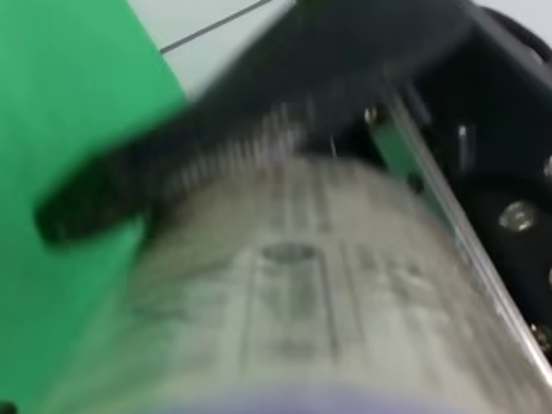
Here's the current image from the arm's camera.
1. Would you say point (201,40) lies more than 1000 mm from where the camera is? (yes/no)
no
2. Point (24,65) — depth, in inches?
~20.4 in
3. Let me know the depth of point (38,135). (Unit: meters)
~0.516 m
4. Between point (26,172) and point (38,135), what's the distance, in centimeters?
~2.3 cm
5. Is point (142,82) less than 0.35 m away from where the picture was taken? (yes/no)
no
